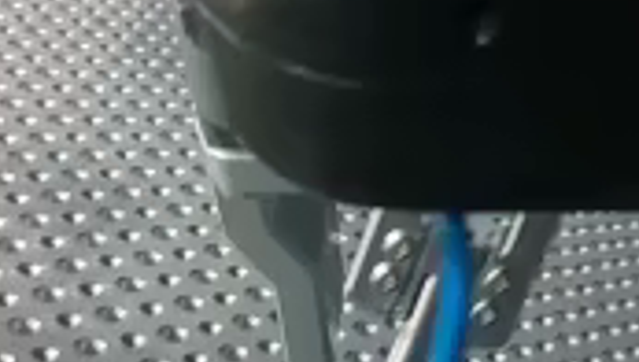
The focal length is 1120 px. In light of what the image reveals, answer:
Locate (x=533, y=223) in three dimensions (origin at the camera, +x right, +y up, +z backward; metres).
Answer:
(0.038, -0.007, -0.195)

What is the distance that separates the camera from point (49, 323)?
13.90 inches

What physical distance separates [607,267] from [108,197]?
22.6 centimetres

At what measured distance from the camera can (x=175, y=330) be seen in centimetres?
36.9

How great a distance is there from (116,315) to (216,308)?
0.111 feet

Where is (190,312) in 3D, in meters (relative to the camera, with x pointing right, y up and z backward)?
(-0.044, -0.044, -0.385)

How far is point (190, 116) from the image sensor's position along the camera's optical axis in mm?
521

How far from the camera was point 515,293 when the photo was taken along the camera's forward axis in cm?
20.2

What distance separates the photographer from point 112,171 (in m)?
0.453

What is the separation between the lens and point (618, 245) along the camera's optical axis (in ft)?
1.751

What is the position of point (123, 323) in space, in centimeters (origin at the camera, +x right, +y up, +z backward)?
(-6.2, -4.5, -36.4)

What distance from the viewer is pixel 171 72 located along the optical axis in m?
0.558

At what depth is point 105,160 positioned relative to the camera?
45.8 cm

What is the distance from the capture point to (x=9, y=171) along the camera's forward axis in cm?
42.8
